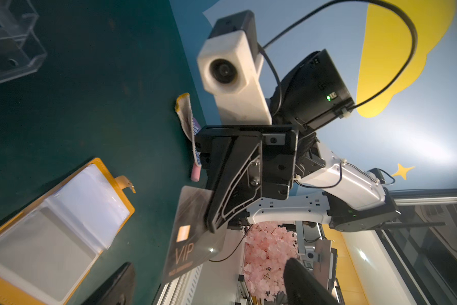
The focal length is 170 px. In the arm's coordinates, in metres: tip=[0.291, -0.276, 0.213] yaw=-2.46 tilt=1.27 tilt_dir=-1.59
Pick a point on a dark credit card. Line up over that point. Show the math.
Dark credit card: at (189, 239)
Where the gripper would land: (172, 268)
Offset right in the picture: about 0.008 m
Offset up in the picture: about 0.015 m
Picture right, in the arm's axes = (cos(yaw), sin(yaw)) = (cos(-2.46), sin(-2.46)) = (-0.777, -0.630)
Picture up, in the arm's axes = (-sin(yaw), cos(yaw)) = (0.630, -0.777)
Move = offset right * picture right + offset up * picture up = 0.008 * (-0.777, -0.630) + 0.015 * (0.630, -0.777) = (0.003, -0.017) m
Target = tip + move = (0.291, -0.276) + (0.003, -0.017) = (0.294, -0.293) m
Length of the move = sqrt(0.003^2 + (-0.017)^2) = 0.017 m
Already lined up (within 0.02 m)? 0.017 < 0.02, so yes
